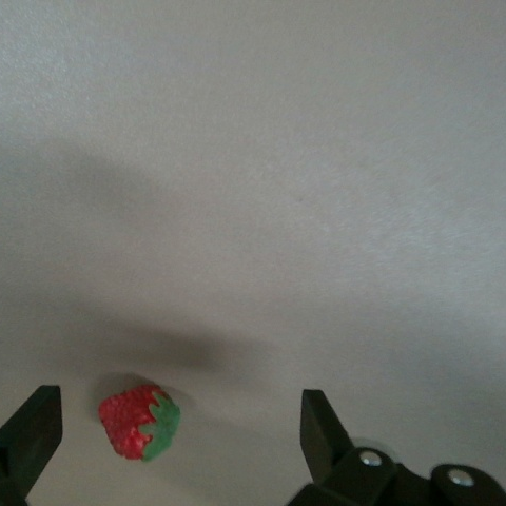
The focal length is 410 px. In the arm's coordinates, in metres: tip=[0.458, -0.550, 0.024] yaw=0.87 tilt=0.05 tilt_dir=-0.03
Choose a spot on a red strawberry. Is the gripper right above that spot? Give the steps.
Red strawberry: at (139, 416)
Where the gripper would land: (184, 381)
Offset right in the picture ≈ -0.018 m
Offset up in the picture ≈ -0.006 m
Picture right, in the arm's axes = (cos(yaw), sin(yaw)) = (cos(0.87), sin(0.87)) = (0.645, 0.764)
Picture up, in the arm's axes = (-sin(yaw), cos(yaw)) = (-0.764, 0.645)
Move = offset right · picture right + offset up · picture up = -0.018 · (0.645, 0.764) + (-0.006) · (-0.764, 0.645) = (-0.007, -0.018) m
Goal = tip + move = (0.458, -0.550) + (-0.007, -0.018) = (0.451, -0.568) m
Distance to move = √((-0.007)² + (-0.018)²) = 0.019 m
Lined up (within 0.02 m)? 0.019 < 0.02, so yes
